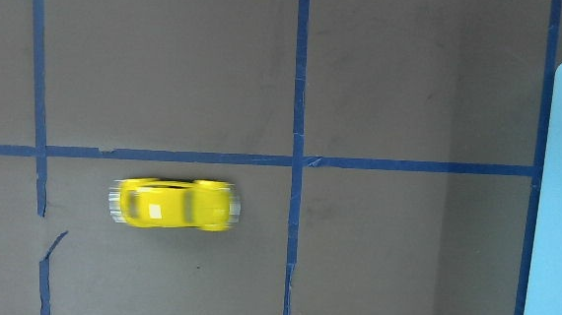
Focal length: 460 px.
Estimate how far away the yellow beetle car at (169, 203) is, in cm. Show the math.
Real size ≈ 12.7 cm
Edges: (109, 202), (239, 206)
Size in pixels = √((239 − 109)² + (206 − 202)²) = 130 px
Depth = focal length × real size / size in pixels = 460 × 12.7 / 130 = 44.9 cm
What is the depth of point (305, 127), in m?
0.437
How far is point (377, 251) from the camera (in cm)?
45.8
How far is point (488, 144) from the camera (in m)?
0.443
